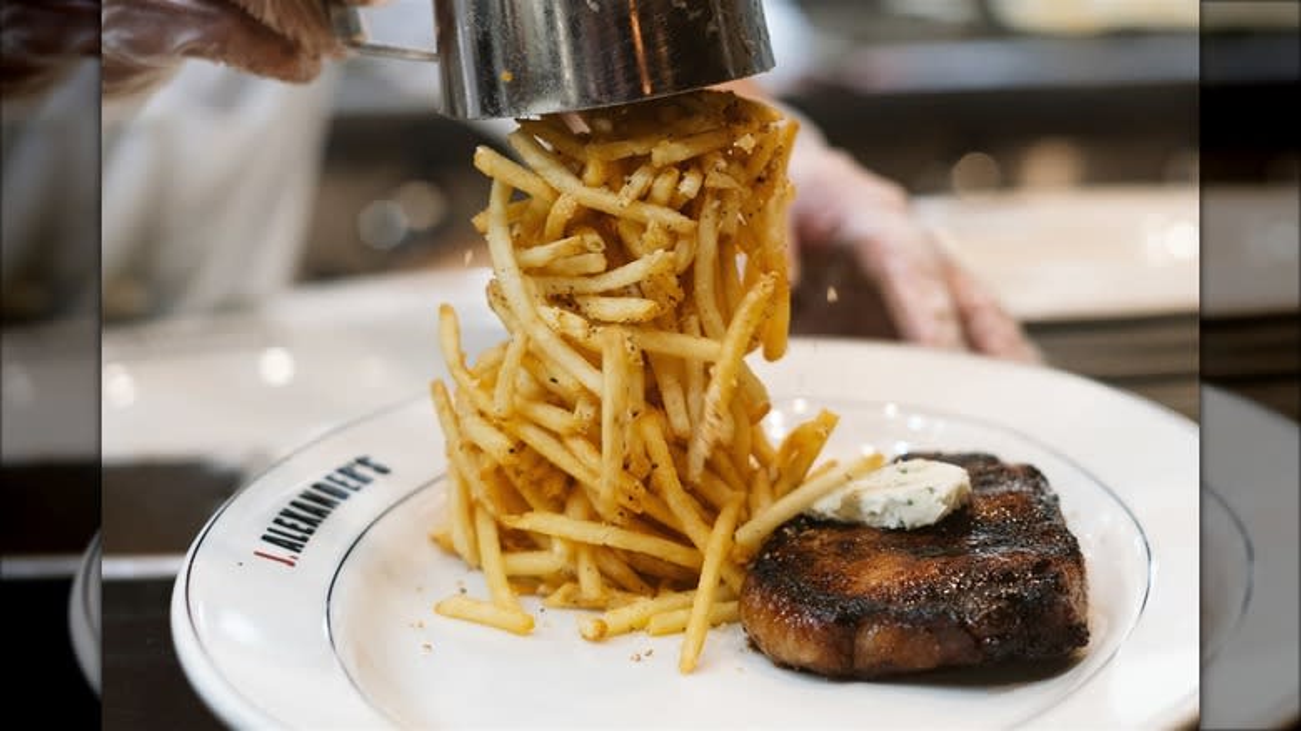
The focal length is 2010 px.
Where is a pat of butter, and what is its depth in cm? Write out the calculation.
Location: (898, 496)
Edge pixels: (804, 511), (969, 483)
Span in the image = sqrt((969 - 804)^2 + (511 - 483)^2) = 167 px
True span: about 5.2 cm
Distance = focal length * true span / span in the image = 2010 * 5.2 / 167 = 62.6 cm
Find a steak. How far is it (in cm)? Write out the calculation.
Location: (924, 583)
Edge pixels: (741, 616), (1081, 559)
Span in the image = sqrt((1081 - 741)^2 + (616 - 559)^2) = 345 px
True span: about 10.0 cm
Distance = focal length * true span / span in the image = 2010 * 10.0 / 345 = 58.3 cm
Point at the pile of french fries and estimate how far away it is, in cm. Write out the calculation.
Location: (627, 373)
Edge pixels: (597, 638), (663, 102)
Span in the image = sqrt((663 - 597)^2 + (638 - 102)^2) = 540 px
True span: about 17.1 cm
Distance = focal length * true span / span in the image = 2010 * 17.1 / 540 = 63.6 cm
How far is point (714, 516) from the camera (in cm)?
65.6
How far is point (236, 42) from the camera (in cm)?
66.6
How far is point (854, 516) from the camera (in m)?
0.627
